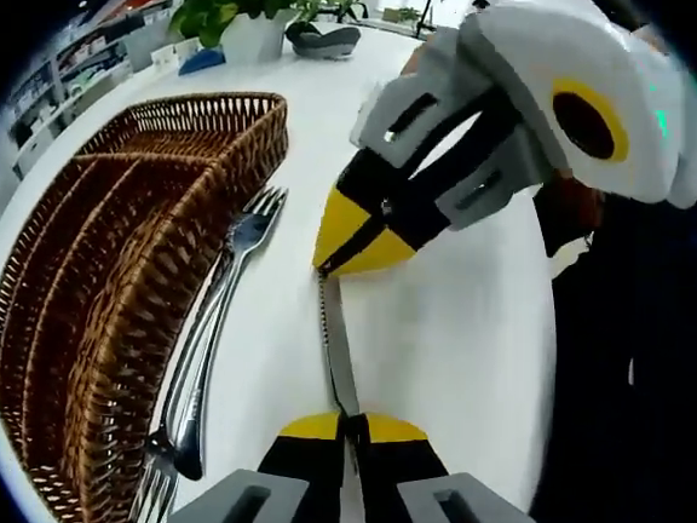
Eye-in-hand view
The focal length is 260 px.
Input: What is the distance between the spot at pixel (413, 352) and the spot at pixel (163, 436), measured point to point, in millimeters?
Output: 152 millimeters
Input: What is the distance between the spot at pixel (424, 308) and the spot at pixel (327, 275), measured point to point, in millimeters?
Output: 62 millimeters
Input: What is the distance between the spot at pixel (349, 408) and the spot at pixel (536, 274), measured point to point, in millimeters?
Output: 190 millimeters
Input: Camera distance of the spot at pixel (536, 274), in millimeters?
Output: 180 millimeters
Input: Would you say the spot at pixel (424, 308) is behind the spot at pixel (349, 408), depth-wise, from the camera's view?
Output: yep
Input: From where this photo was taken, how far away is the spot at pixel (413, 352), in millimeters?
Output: 133 millimeters
